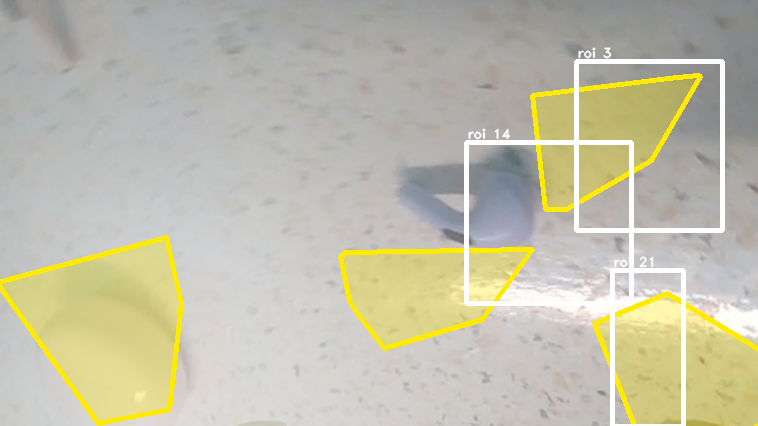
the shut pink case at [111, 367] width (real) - 1.9 inches
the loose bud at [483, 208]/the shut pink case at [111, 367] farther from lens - the shut pink case
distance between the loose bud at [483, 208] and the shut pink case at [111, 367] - 5.0 inches
